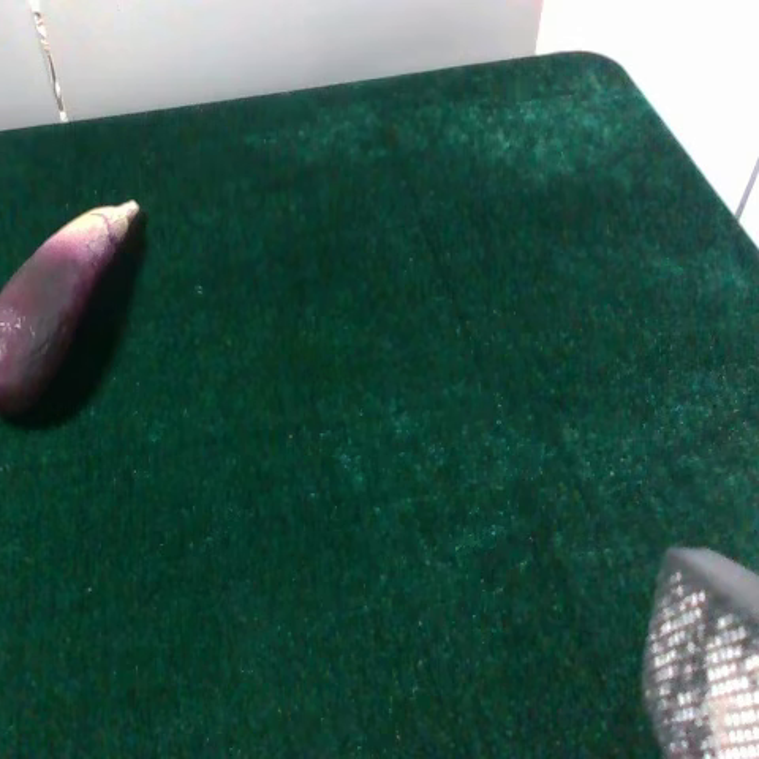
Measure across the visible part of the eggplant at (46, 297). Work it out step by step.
Actual size ≈ 4.0 cm
Edges: (10, 279), (81, 315)
Size in pixels = √((81 - 10)² + (315 - 279)²) = 80 px
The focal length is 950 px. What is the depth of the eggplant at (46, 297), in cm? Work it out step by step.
Depth = focal length × actual size / size in pixels = 950 × 4.0 / 80 = 47.5 cm
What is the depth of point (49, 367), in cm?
48.2
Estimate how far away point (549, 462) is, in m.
0.450
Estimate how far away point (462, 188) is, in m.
0.586
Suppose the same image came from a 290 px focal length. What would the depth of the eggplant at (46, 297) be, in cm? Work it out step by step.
Depth = focal length × actual size / size in pixels = 290 × 4.0 / 80 = 14.5 cm
